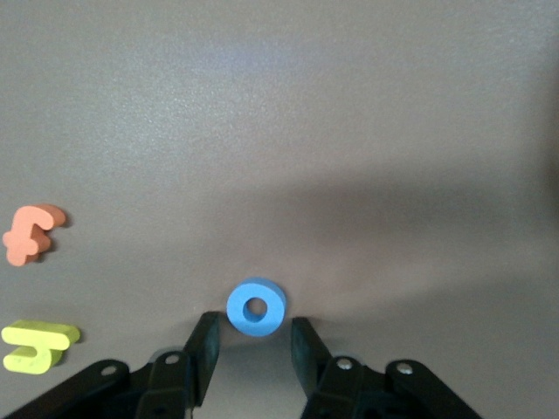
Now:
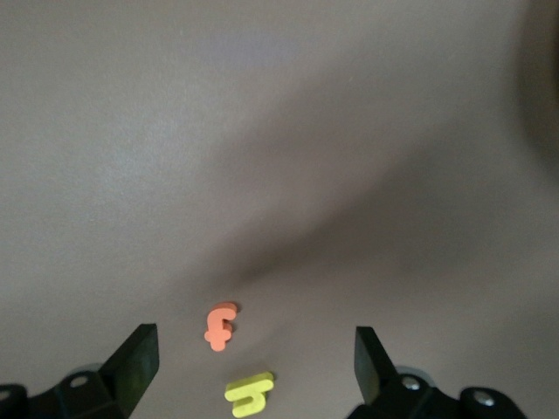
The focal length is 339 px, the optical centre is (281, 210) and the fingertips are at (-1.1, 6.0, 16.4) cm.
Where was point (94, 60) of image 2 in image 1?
out of view
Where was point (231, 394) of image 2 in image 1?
[9, 334]
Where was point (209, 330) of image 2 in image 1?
[12, 230]
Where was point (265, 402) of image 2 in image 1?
[50, 364]
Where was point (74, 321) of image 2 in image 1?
out of view
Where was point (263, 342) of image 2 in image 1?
[82, 283]
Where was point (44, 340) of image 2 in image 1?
out of view
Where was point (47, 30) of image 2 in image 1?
out of view
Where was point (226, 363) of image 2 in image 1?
[22, 288]
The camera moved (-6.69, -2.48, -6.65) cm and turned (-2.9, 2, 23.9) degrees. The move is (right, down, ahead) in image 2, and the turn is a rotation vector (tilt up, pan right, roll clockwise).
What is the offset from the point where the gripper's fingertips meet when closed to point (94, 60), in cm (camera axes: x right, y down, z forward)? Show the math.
Same point in image 1: out of view, so can't triangulate
Depth by eye ≈ 18.6 cm
Right of the camera ≈ -10.4 cm
Down from the camera ≈ -8.4 cm
Offset = (right, down, depth) - fingertips = (-10.4, -8.4, 18.6) - (-1.1, 6.0, 16.4) = (-9.3, -14.4, 2.2) cm
Between the fingers? no
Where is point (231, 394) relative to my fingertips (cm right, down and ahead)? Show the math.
Same point in image 1: (9, 334)
Lens distortion: small
With the camera's turn undone = (9, 334) rotated by (2.9, -2, -23.9) degrees = (68, 419)
Disparity in x = 68 - 231 = -163 px
Pixels from centre = 68 - 281 = -213 px
Depth = (focal length * move right - pixels from centre * move ahead) / disparity = (339 * (-6.69) - (-213) * (-6.65)) / (-163) = (-2267.91 - 1416.45) / (-163) = -3684.36 / (-163) = 22.6 cm
Right of the camera = (x - centre x) * depth / focal length = (231 - 281) * 22.6 / 339 = -3.3 cm
Down from the camera = (y - centre y) * depth / focal length = (394 - 210) * 22.6 / 339 = 12.3 cm
Offset = (right, down, depth) - fingertips = (-3.3, 12.3, 22.6) - (-1.1, 6.0, 16.4) = (-2.2, 6.3, 6.2) cm
Between the fingers? no
